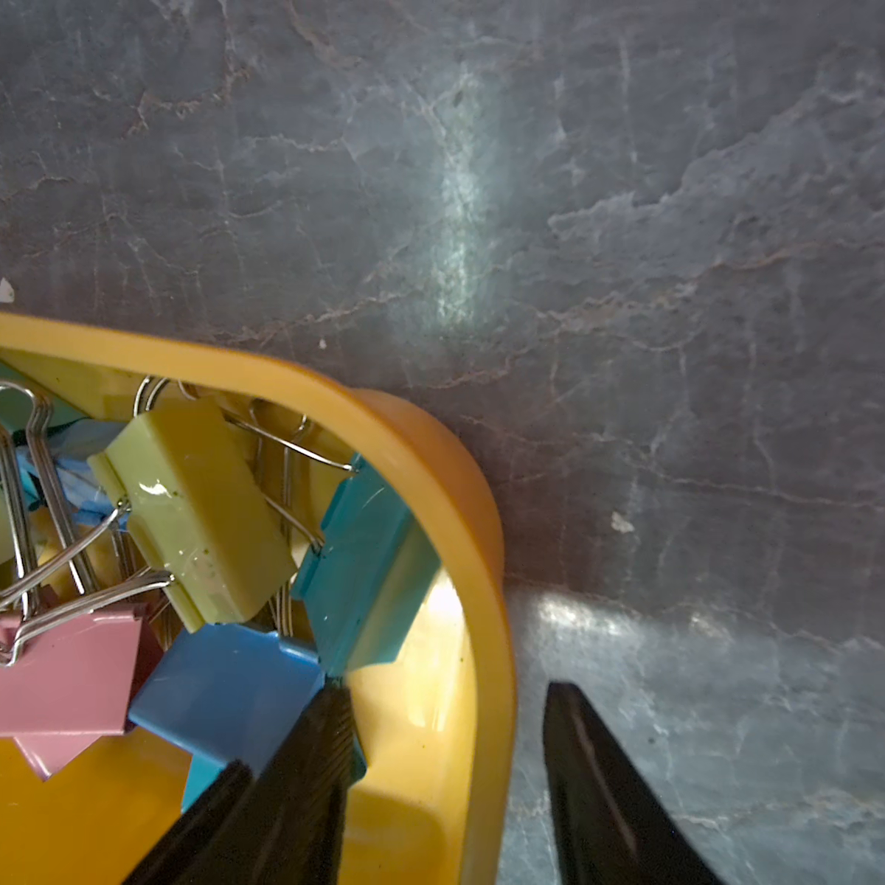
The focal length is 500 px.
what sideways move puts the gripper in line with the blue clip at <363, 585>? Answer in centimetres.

1.9 cm left

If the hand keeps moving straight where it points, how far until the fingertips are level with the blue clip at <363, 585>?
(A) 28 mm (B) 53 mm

(A)

